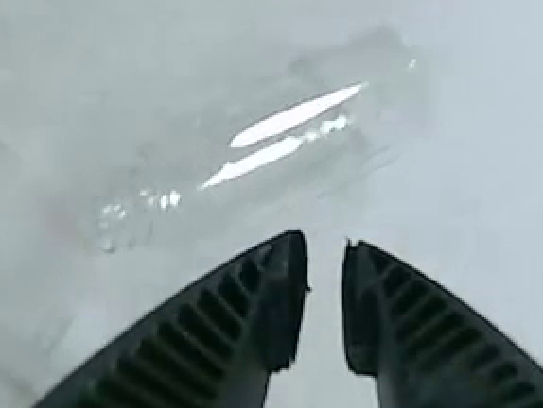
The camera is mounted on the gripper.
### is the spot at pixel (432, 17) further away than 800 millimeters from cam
no

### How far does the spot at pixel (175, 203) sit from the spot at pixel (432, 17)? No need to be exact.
152 millimeters

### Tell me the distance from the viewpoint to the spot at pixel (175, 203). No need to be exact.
268 millimeters

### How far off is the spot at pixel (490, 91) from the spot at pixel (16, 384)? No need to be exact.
214 millimeters

